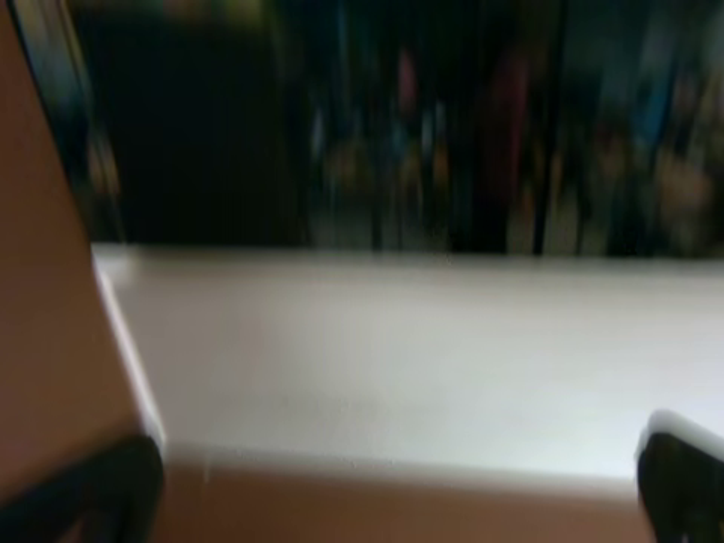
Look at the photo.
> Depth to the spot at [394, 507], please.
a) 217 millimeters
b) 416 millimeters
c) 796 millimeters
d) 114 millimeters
c)
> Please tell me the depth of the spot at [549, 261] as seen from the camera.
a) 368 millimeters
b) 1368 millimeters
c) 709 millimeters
c)
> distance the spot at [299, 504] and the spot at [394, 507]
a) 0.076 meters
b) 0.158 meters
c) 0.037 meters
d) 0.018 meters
b)
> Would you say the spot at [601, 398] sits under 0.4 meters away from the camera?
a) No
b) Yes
a)
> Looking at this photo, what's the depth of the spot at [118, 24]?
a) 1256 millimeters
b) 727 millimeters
b)
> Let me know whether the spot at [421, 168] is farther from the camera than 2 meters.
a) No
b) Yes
a)
